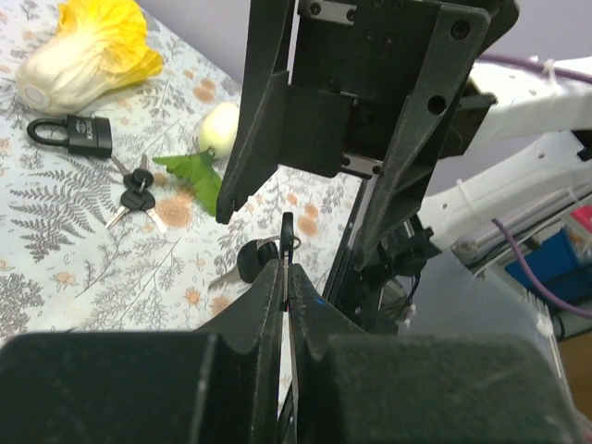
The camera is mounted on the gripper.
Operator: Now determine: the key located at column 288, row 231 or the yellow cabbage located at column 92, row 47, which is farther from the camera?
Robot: the yellow cabbage
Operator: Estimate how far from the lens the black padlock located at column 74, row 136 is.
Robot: 430 mm
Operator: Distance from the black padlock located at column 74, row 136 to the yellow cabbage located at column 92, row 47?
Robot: 121 mm
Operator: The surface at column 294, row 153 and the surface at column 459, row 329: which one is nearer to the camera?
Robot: the surface at column 294, row 153
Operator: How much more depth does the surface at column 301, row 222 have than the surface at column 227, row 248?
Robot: 110 mm
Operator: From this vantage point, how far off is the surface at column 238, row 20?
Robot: 699 mm
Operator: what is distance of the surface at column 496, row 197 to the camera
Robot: 449 mm
